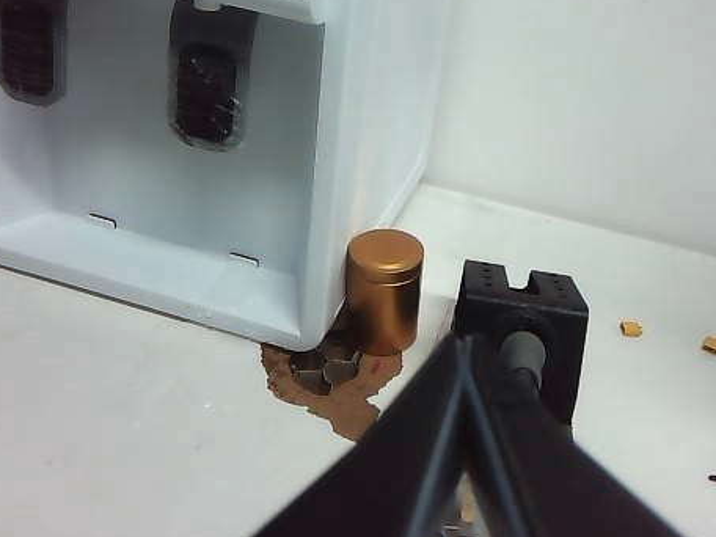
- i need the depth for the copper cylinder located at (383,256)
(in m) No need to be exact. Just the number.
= 0.42
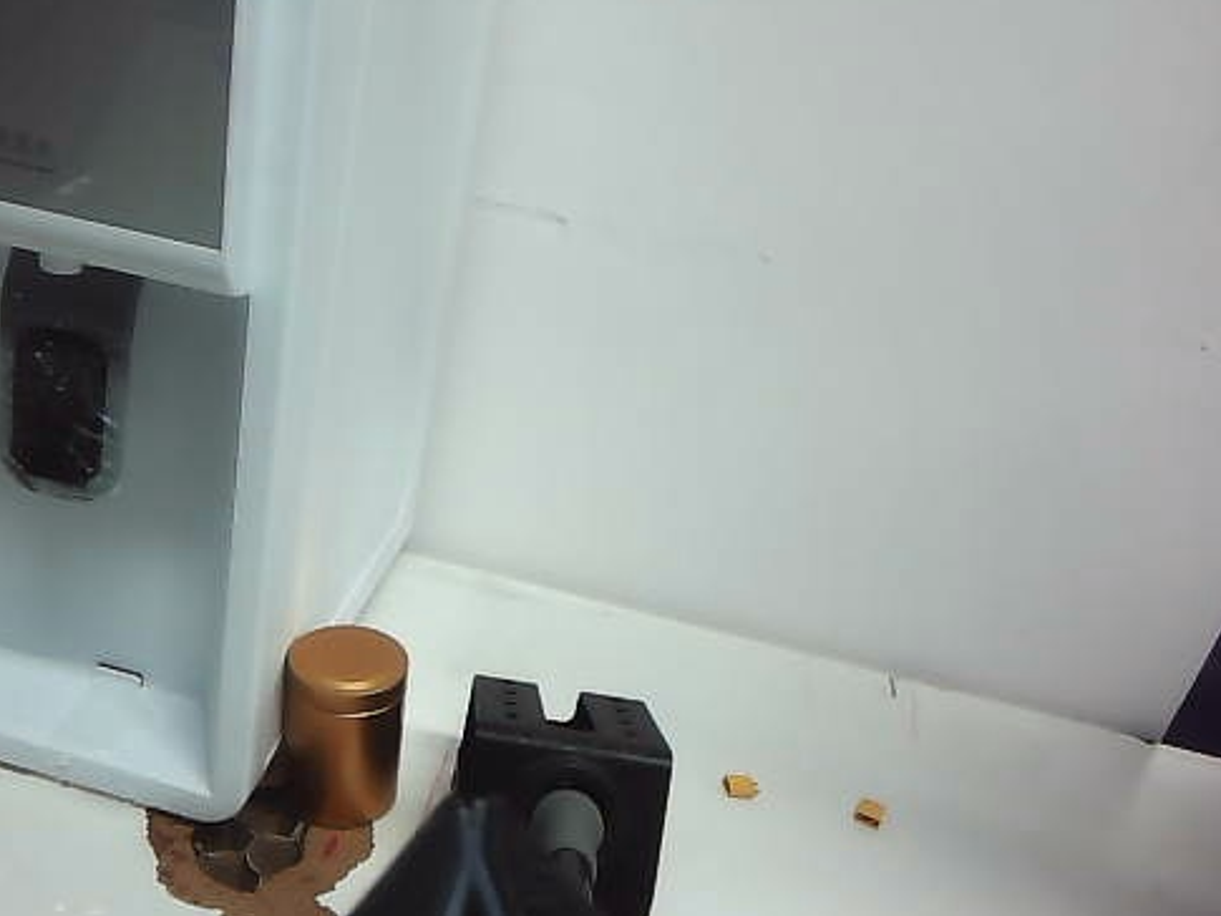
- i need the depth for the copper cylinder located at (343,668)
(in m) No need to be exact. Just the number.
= 0.42
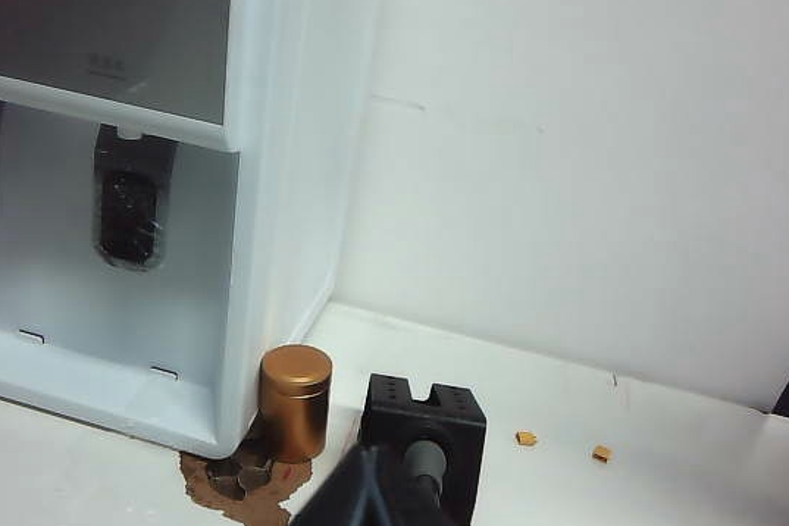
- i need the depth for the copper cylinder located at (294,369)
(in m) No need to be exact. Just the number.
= 0.42
